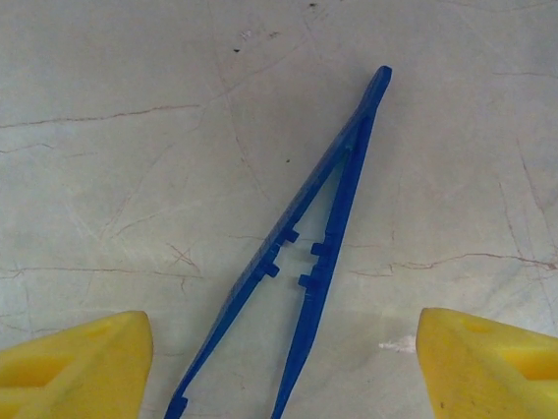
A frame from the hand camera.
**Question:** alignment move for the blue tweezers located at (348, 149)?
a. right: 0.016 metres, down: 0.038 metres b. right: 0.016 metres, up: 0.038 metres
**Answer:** b

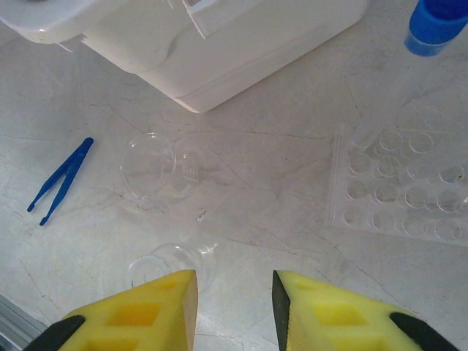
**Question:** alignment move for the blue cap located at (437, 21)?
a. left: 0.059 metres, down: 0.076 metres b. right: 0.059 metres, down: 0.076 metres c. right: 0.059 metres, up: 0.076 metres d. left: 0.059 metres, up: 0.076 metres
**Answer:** c

